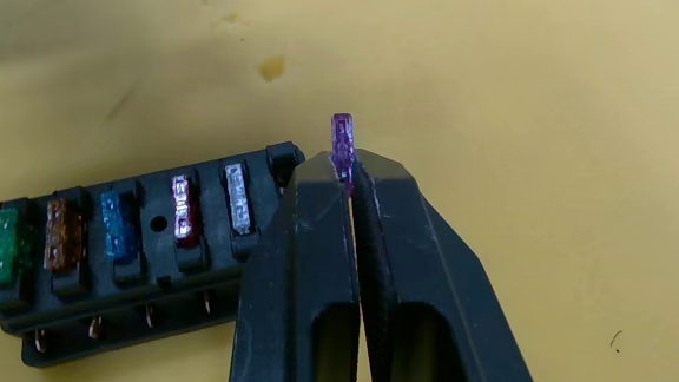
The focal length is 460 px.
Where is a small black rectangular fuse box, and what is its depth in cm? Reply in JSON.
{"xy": [119, 263], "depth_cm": 11.8}
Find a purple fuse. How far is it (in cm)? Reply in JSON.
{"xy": [342, 124], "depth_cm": 10.5}
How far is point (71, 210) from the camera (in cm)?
12.5
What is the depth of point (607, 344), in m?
0.130
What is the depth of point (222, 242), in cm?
12.4
